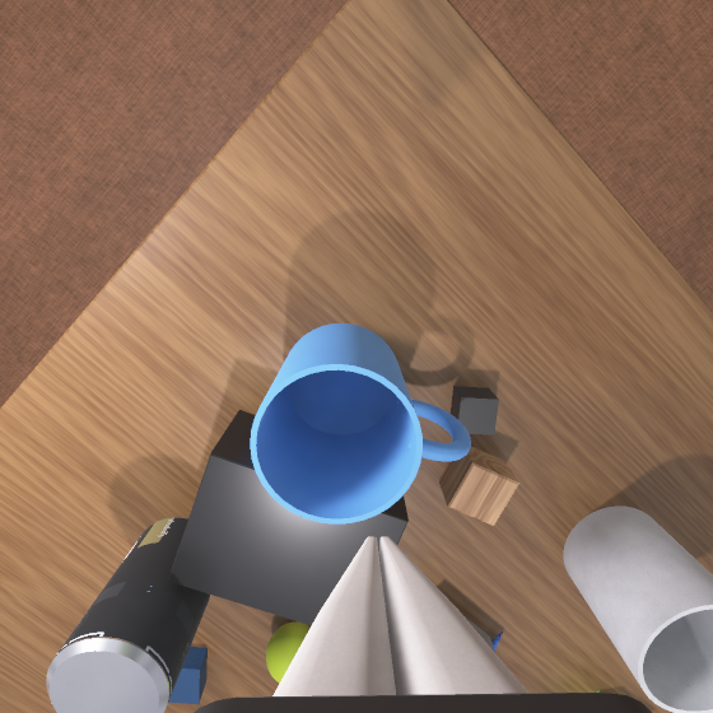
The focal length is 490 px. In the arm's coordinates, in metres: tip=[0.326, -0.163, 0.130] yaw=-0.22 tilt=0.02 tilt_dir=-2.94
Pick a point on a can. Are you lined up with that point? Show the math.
Can: pixel (131, 634)
Spot straight below the gripper: (362, 359)
Offset right in the picture ≈ -0.124 m
Offset up in the picture ≈ -0.126 m
Picture right, in the arm's axes = (cos(yaw), sin(yaw)) = (cos(-0.22), sin(-0.22)) = (0.976, -0.218)
Picture up, in the arm's axes = (-sin(yaw), cos(yaw)) = (0.218, 0.976)
Move = offset right × picture right + offset up × picture up = -0.124 × (0.976, -0.218) + (-0.126) × (0.218, 0.976) = (-0.148, -0.096) m
Target = tip + move = (0.326, -0.163) + (-0.148, -0.096) = (0.178, -0.259) m
Length of the move = √((-0.148)² + (-0.096)²) = 0.176 m
Lined up (within 0.02 m)? 0.176 ≥ 0.02, so no
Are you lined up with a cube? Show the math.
Cube: pixel (475, 409)
Spot straight below the gripper: (362, 359)
Offset right in the picture ≈ 0.076 m
Offset up in the picture ≈ -0.028 m
Picture right, in the arm's axes = (cos(yaw), sin(yaw)) = (cos(-0.22), sin(-0.22)) = (0.976, -0.218)
Picture up, in the arm's axes = (-sin(yaw), cos(yaw)) = (0.218, 0.976)
Move = offset right × picture right + offset up × picture up = 0.076 × (0.976, -0.218) + (-0.028) × (0.218, 0.976) = (0.068, -0.044) m
Target = tip + move = (0.326, -0.163) + (0.068, -0.044) = (0.394, -0.207) m
Length of the move = √(0.068² + (-0.044)²) = 0.081 m
Lined up (within 0.02 m)? 0.081 ≥ 0.02, so no
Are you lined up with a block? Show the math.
Block: pixel (479, 485)
Spot straight below the gripper: (362, 359)
Offset right in the picture ≈ 0.079 m
Offset up in the picture ≈ -0.079 m
Picture right, in the arm's axes = (cos(yaw), sin(yaw)) = (cos(-0.22), sin(-0.22)) = (0.976, -0.218)
Picture up, in the arm's axes = (-sin(yaw), cos(yaw)) = (0.218, 0.976)
Move = offset right × picture right + offset up × picture up = 0.079 × (0.976, -0.218) + (-0.079) × (0.218, 0.976) = (0.060, -0.094) m
Target = tip + move = (0.326, -0.163) + (0.060, -0.094) = (0.386, -0.257) m
Length of the move = √(0.060² + (-0.094)²) = 0.112 m
Lined up (within 0.02 m)? 0.112 ≥ 0.02, so no
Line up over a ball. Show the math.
Ball: pixel (284, 647)
Spot straight below the gripper: (362, 359)
Offset right in the picture ≈ -0.055 m
Offset up in the picture ≈ -0.213 m
Picture right, in the arm's axes = (cos(yaw), sin(yaw)) = (cos(-0.22), sin(-0.22)) = (0.976, -0.218)
Picture up, in the arm's axes = (-sin(yaw), cos(yaw)) = (0.218, 0.976)
Move = offset right × picture right + offset up × picture up = -0.055 × (0.976, -0.218) + (-0.213) × (0.218, 0.976) = (-0.100, -0.196) m
Target = tip + move = (0.326, -0.163) + (-0.100, -0.196) = (0.226, -0.359) m
Length of the move = √((-0.100)² + (-0.196)²) = 0.220 m
Lined up already (within 0.02 m)? 0.220 ≥ 0.02, so no
